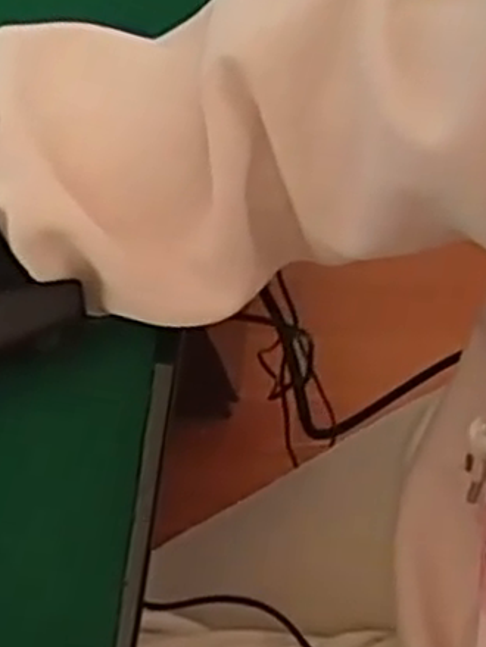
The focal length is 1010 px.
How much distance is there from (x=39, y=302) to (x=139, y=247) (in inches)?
1.81

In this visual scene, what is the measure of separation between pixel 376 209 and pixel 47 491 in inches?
9.10

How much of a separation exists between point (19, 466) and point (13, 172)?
0.17m

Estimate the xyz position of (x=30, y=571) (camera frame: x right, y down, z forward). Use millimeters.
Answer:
(-100, 116, 520)

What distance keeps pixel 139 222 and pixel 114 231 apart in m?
0.01

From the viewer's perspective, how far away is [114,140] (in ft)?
1.34

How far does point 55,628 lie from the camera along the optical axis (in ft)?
1.71

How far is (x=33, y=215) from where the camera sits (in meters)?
0.39

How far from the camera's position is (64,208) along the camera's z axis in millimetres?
395

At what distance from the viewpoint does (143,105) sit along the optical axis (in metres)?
0.41

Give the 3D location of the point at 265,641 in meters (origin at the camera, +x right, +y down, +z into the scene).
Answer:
(0.014, 0.177, 0.601)

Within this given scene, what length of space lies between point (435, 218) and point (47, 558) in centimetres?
26.2

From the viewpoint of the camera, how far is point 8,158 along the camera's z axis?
39.8 centimetres

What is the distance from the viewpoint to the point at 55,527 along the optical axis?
521 millimetres

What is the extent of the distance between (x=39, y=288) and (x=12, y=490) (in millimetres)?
138

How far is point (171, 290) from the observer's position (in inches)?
16.50

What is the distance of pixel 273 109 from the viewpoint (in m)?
0.38

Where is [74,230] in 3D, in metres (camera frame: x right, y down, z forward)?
(-0.064, -0.036, 0.397)
